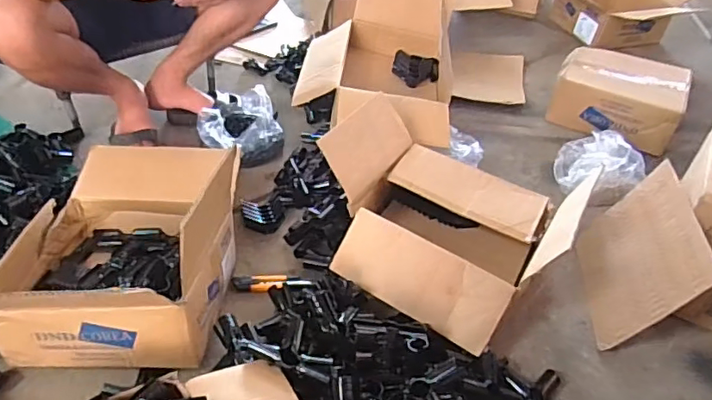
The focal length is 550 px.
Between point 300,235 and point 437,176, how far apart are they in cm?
31.5

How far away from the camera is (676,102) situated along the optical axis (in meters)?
1.455

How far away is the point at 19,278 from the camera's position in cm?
92.1

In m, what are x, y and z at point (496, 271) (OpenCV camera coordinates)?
(0.289, 0.147, 1.128)

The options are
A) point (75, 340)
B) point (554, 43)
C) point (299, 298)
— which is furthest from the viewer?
point (554, 43)

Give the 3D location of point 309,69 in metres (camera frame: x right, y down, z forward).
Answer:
(-0.127, -0.353, 1.477)

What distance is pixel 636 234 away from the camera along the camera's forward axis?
1083 mm

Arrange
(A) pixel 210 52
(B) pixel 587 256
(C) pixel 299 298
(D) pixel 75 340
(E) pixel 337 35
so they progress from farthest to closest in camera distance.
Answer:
(E) pixel 337 35
(A) pixel 210 52
(B) pixel 587 256
(C) pixel 299 298
(D) pixel 75 340

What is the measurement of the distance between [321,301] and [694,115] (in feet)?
5.492

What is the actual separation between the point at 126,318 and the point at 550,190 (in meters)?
1.021

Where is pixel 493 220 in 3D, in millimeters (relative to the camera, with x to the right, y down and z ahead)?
(268, 40, 1067)

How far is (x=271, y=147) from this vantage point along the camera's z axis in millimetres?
1329

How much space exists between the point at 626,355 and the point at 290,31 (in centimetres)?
149.3

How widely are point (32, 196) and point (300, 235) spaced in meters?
0.539

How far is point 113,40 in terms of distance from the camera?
126.5 cm

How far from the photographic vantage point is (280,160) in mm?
1357

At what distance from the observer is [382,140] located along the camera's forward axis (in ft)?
3.685

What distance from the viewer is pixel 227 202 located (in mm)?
1000

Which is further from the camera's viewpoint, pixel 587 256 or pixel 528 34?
pixel 528 34

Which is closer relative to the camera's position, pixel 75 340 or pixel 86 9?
pixel 75 340

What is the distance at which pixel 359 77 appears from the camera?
5.182 ft

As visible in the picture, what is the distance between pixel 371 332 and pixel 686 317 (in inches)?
25.50

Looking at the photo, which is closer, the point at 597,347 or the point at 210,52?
the point at 597,347
